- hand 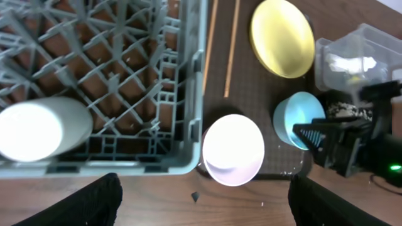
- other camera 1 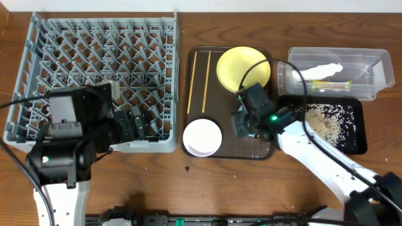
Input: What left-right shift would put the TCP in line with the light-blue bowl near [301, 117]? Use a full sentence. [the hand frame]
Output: The off-center distance of the light-blue bowl near [301, 117] from the gripper centerline is 20.3 centimeters to the right.
